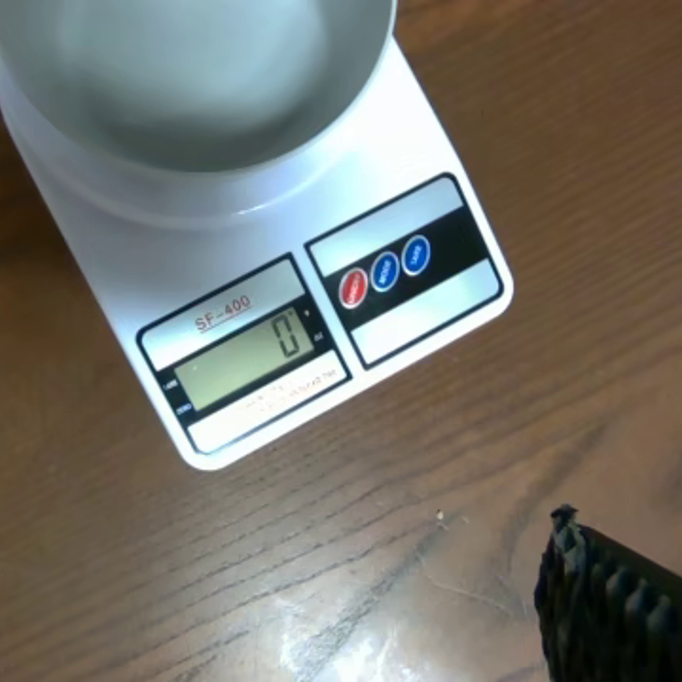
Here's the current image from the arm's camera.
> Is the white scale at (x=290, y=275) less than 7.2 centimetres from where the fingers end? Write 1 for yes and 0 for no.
0
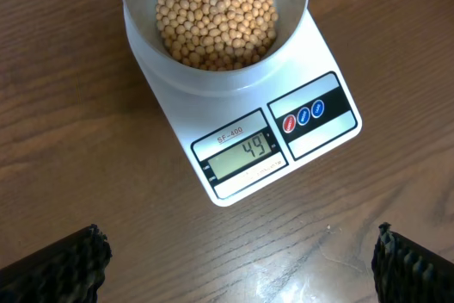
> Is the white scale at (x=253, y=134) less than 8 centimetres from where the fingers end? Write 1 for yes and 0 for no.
0
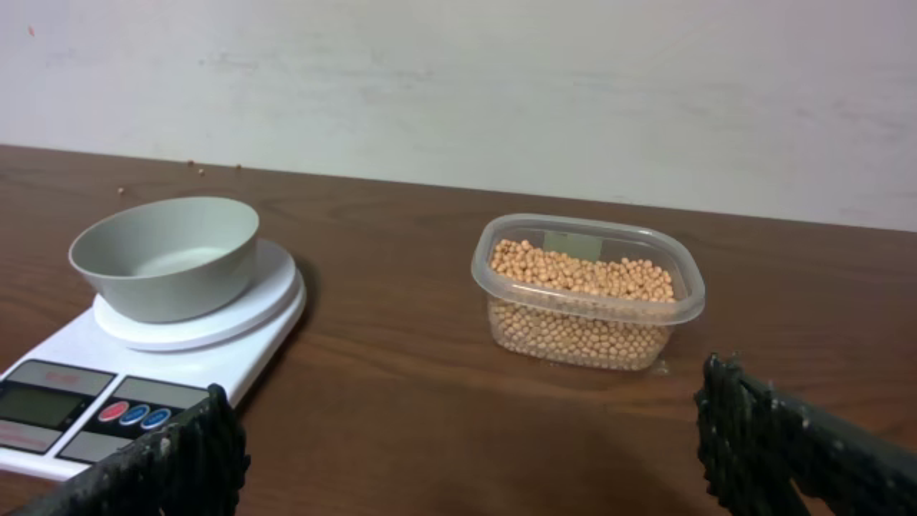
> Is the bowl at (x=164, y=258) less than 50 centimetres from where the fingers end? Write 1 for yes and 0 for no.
1
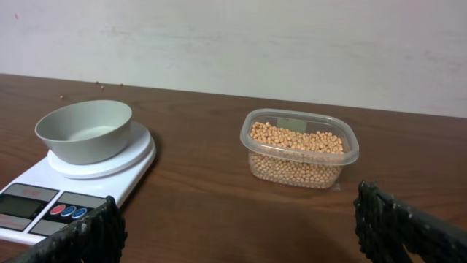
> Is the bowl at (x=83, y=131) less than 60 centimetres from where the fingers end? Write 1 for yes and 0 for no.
1
